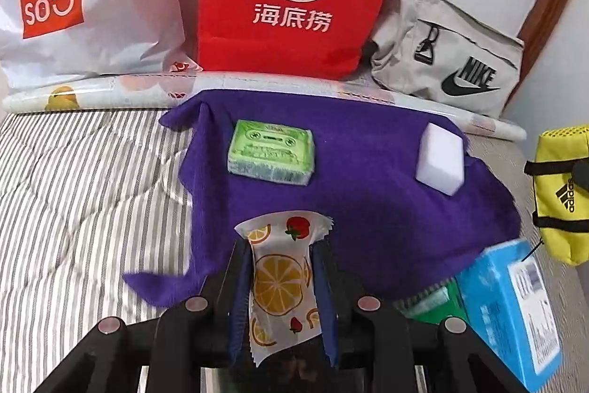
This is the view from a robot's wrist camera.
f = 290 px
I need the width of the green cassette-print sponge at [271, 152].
~0.076 m.

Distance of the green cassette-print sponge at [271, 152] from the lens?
~0.251 m.

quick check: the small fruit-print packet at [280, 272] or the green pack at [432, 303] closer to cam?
The small fruit-print packet.

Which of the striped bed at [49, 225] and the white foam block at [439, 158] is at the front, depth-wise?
The striped bed.

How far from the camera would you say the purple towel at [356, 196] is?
~0.279 m.

